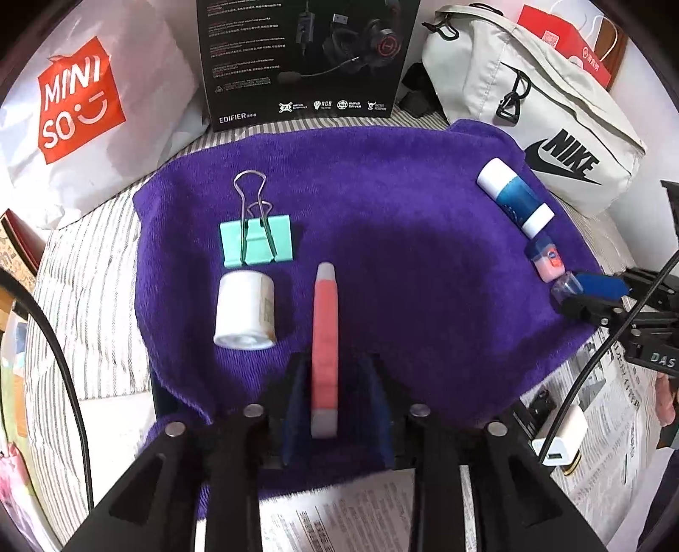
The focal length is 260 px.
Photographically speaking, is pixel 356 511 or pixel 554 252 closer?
pixel 356 511

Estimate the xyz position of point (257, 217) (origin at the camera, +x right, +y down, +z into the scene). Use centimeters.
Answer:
(-5.3, -5.3, 16.6)

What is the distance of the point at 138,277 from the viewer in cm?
10.8

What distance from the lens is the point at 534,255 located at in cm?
16.4

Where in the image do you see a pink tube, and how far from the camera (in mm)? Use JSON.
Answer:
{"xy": [326, 340], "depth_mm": 117}

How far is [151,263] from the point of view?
0.365ft

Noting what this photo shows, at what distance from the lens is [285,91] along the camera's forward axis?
202 mm

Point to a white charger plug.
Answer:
(556, 441)

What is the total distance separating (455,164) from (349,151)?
0.108 metres

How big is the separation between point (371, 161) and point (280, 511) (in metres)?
0.244

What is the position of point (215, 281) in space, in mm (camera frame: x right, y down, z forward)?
(-70, -8, 141)

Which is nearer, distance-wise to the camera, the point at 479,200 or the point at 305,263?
the point at 305,263

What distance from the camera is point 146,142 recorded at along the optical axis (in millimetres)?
153

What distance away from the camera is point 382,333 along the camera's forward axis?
0.138 metres

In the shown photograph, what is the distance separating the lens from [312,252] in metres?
0.156

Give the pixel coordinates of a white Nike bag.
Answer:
[552, 119]

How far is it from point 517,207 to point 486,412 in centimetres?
16.8

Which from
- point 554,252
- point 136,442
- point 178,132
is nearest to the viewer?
point 136,442

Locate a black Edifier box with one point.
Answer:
(305, 59)

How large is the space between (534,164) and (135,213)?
42.4cm

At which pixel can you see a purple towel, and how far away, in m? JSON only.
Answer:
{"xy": [403, 255], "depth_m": 0.161}

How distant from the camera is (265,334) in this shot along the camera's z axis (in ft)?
0.360

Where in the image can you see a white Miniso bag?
[80, 110]
